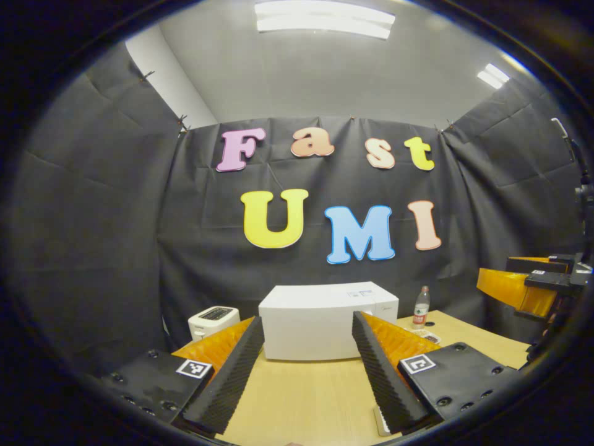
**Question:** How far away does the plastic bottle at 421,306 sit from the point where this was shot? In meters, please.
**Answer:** 0.642 m

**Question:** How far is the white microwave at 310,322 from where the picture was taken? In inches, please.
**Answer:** 20.5 in

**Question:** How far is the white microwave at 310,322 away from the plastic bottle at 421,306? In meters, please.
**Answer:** 0.499 m

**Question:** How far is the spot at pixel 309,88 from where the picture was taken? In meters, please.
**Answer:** 2.103 m

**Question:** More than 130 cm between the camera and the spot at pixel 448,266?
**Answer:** no

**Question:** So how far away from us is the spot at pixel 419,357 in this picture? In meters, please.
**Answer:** 0.058 m

